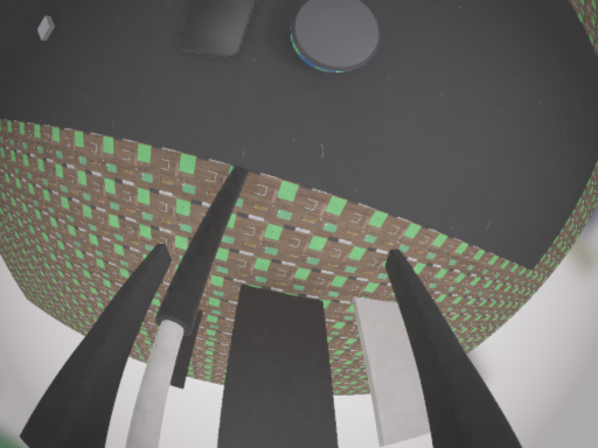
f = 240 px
I want the one farther from the camera, the point at column 513, row 259 or the can @ column 335, row 34.
the point at column 513, row 259
Depth of the point at column 291, row 378 from the viewer?
about 1.226 metres
Tell me the distance from the viewpoint to the point at column 231, row 223.
about 1.414 metres
How much farther from the viewer is the point at column 98, row 240 than the point at column 333, row 422?
about 0.441 metres
What's the range from the camera to the point at column 236, row 102?
about 0.225 metres
Compute the depth of the point at column 308, row 98 in camera coordinates.
about 0.226 metres
how far is the point at column 513, row 259 from the can @ column 335, row 34 in real life
about 0.586 metres
Taking depth into account, what's the distance between the point at column 231, row 223 and the point at column 291, row 378?
about 1.038 metres
